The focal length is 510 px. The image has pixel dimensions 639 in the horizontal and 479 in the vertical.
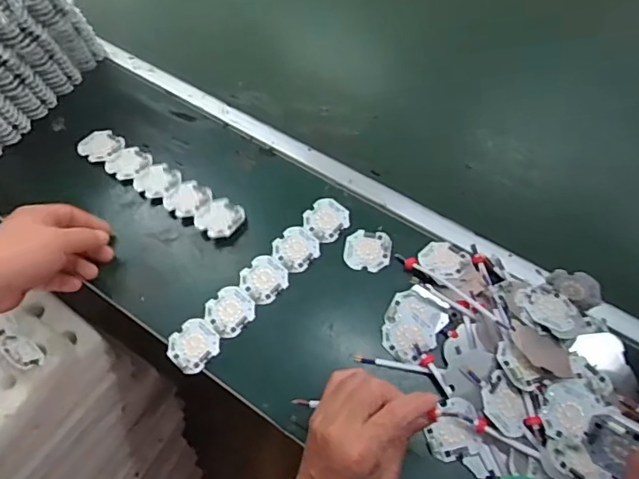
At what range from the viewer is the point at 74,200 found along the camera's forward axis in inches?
23.08

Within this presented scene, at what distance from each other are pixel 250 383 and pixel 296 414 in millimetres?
54

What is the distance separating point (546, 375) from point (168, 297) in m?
0.367

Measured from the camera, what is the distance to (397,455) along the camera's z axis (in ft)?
1.268

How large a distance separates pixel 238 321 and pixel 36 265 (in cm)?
19.0

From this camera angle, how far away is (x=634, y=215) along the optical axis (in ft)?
2.195

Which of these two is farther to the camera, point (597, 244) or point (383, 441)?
point (597, 244)

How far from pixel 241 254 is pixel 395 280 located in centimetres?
16.6

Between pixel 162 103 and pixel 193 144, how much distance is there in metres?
0.077

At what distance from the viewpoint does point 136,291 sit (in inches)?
21.15

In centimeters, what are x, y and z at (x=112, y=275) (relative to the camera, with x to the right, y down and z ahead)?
(-22.1, 3.9, 54.6)

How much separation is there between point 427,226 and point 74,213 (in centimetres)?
37.1

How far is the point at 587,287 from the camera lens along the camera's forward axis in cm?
48.5

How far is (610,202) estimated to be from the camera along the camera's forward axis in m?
0.703

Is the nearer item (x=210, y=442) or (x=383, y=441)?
(x=383, y=441)

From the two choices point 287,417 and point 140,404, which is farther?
point 140,404

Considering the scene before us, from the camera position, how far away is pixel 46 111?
2.152ft

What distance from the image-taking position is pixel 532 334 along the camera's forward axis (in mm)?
468

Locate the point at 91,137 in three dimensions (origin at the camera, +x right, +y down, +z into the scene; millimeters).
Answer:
(-281, -125, 627)

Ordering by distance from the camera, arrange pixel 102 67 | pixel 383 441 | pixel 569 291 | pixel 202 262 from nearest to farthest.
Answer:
1. pixel 383 441
2. pixel 569 291
3. pixel 202 262
4. pixel 102 67

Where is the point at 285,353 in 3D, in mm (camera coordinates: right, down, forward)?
(-34, 112, 501)

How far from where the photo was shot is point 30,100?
633 mm

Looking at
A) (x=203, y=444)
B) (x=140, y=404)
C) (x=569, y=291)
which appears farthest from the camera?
(x=203, y=444)
